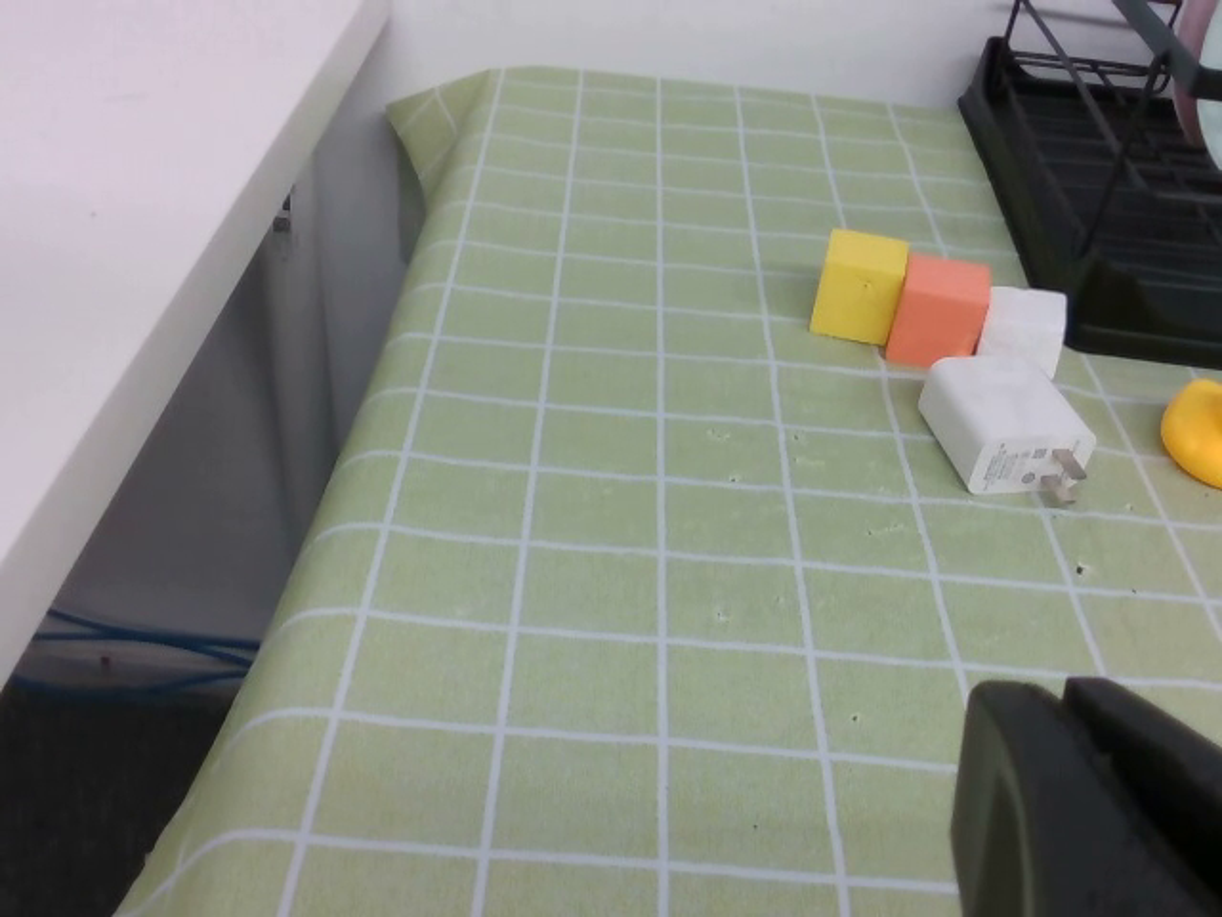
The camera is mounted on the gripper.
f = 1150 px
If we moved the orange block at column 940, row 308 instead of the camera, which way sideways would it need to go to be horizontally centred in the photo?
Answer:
Left.
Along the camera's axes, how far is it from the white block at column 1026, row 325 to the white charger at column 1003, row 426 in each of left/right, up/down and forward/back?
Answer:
Left 3.0 cm, down 4.6 cm, back 6.0 cm.
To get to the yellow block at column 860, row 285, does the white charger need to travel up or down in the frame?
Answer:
Up.
